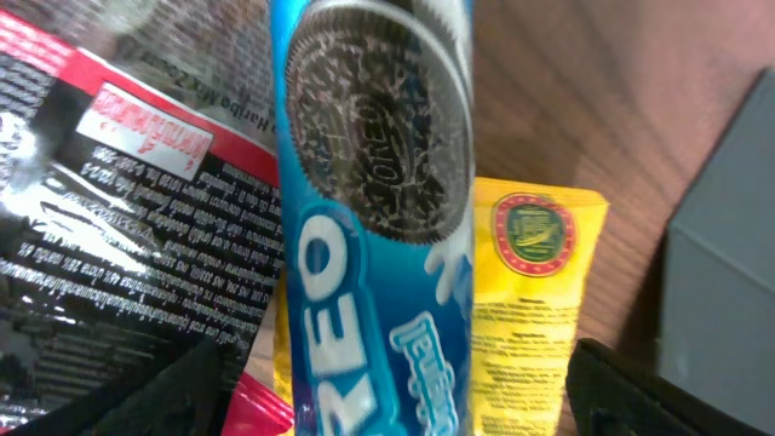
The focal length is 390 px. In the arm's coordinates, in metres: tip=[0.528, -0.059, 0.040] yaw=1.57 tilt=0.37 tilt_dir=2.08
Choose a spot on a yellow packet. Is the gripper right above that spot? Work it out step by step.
Yellow packet: at (537, 222)
Spot straight below the gripper: (387, 357)
Offset right in the image: about 0.056 m
Offset up in the image: about 0.024 m
Image right, in the arm's axes = (cos(yaw), sin(yaw)) = (cos(1.57), sin(1.57)) = (0.001, 1.000)
Image up, in the arm's axes = (-sin(yaw), cos(yaw)) = (-1.000, 0.001)
Move = offset right * image right + offset up * image up = 0.056 * (0.001, 1.000) + 0.024 * (-1.000, 0.001) = (-0.024, 0.056) m
Goal = tip + move = (0.528, -0.059) + (-0.024, 0.056) = (0.504, -0.003) m
Length of the move = sqrt((-0.024)^2 + 0.056^2) = 0.061 m
Lined up (within 0.02 m)? 0.061 >= 0.02, so no
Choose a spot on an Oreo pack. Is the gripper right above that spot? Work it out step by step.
Oreo pack: at (372, 55)
Spot straight below the gripper: (387, 357)
Offset right in the image: about -0.005 m
Offset up in the image: about 0.067 m
Image right, in the arm's axes = (cos(yaw), sin(yaw)) = (cos(1.57), sin(1.57)) = (0.001, 1.000)
Image up, in the arm's axes = (-sin(yaw), cos(yaw)) = (-1.000, 0.001)
Move = offset right * image right + offset up * image up = -0.005 * (0.001, 1.000) + 0.067 * (-1.000, 0.001) = (-0.067, -0.005) m
Goal = tip + move = (0.528, -0.059) + (-0.067, -0.005) = (0.461, -0.064) m
Length of the move = sqrt((-0.067)^2 + (-0.005)^2) = 0.067 m
Lined up (within 0.02 m)? 0.067 >= 0.02, so no
